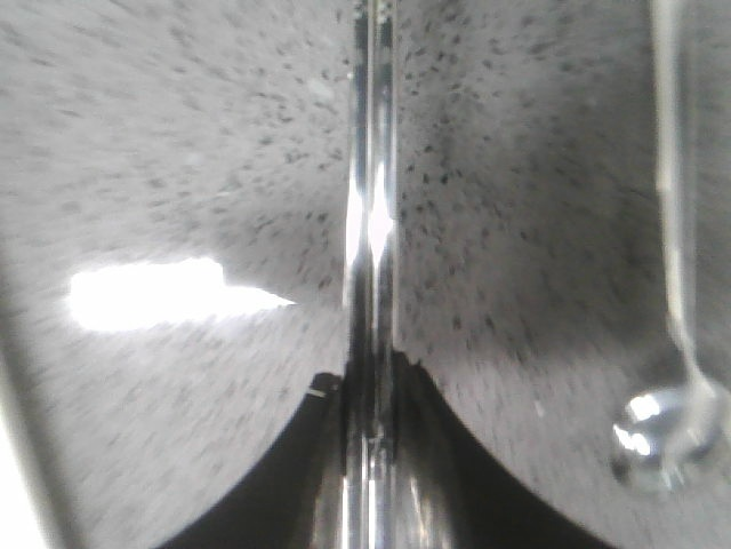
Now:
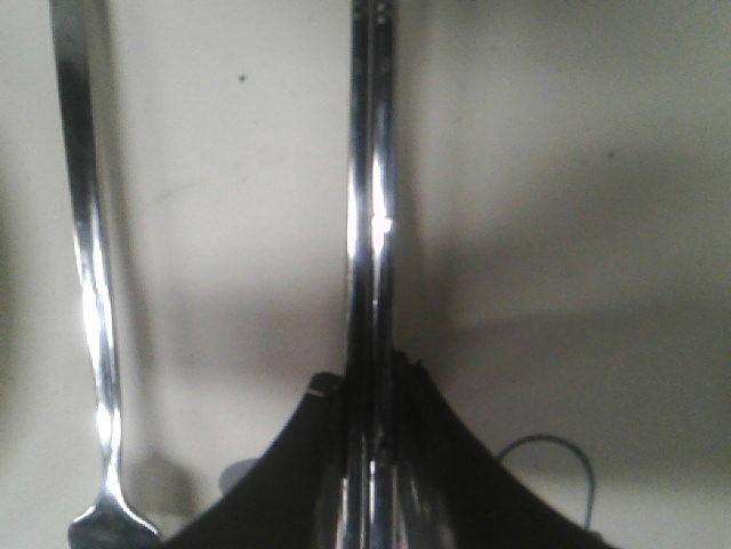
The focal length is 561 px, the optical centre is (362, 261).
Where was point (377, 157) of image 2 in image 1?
moved
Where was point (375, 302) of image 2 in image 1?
moved
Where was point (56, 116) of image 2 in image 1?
out of view
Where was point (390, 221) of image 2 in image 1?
moved
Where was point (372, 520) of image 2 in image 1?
moved
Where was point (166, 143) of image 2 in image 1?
out of view
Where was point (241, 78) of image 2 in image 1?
out of view
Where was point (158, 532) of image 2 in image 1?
out of view
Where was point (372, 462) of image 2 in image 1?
moved
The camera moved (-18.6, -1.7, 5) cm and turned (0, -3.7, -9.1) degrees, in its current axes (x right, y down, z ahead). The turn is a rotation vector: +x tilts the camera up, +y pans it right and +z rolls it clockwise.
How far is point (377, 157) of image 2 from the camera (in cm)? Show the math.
Same point in image 1: it moved, so can't triangulate
Depth ≈ 11.6 cm
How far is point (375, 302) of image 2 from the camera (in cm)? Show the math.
Same point in image 1: it moved, so can't triangulate
Depth ≈ 12.1 cm
